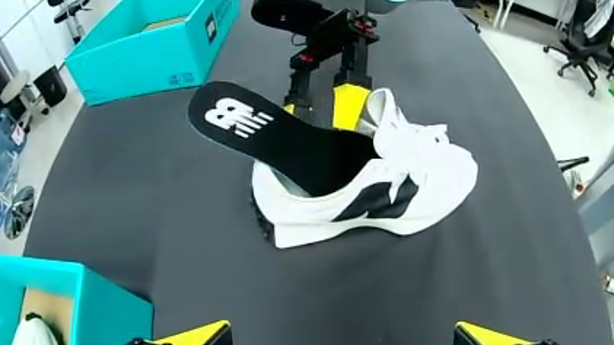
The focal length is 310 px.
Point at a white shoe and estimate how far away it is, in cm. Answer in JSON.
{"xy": [423, 175], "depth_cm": 34.7}
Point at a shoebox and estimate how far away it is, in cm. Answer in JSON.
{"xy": [158, 42], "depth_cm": 39.7}
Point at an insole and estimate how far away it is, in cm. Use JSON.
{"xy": [320, 159], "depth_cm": 29.3}
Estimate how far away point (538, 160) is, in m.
0.476
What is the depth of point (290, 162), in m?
0.277
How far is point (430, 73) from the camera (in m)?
0.564
